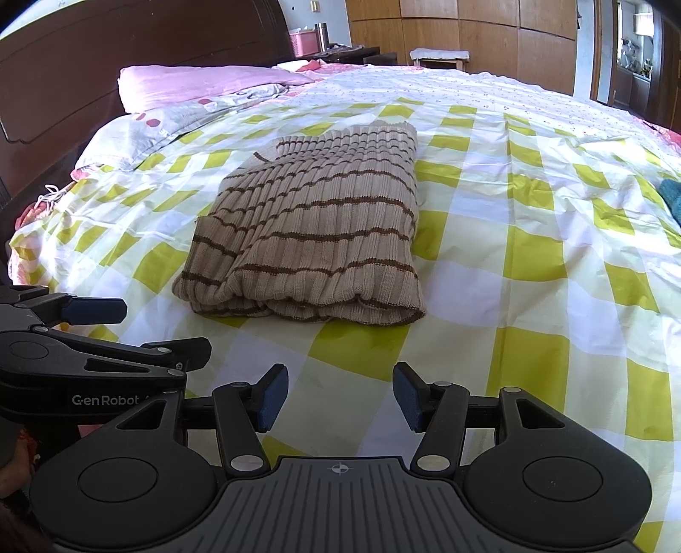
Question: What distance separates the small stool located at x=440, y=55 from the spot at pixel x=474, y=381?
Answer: 2.077 metres

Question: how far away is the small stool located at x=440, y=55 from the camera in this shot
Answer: 1.476 metres

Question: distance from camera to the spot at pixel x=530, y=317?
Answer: 0.187 metres

